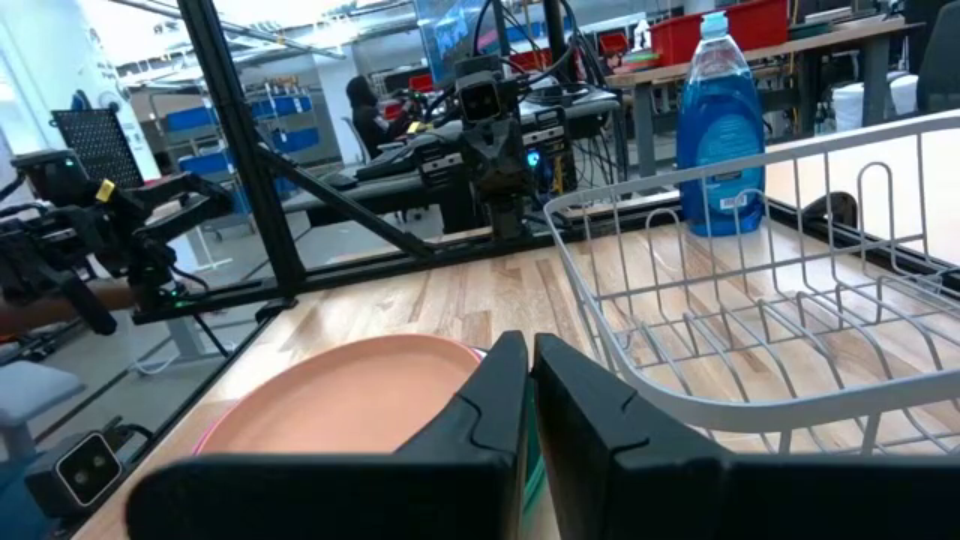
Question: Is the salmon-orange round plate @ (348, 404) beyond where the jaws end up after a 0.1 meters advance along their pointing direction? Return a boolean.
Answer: true

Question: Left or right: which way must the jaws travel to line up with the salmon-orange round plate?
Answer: left

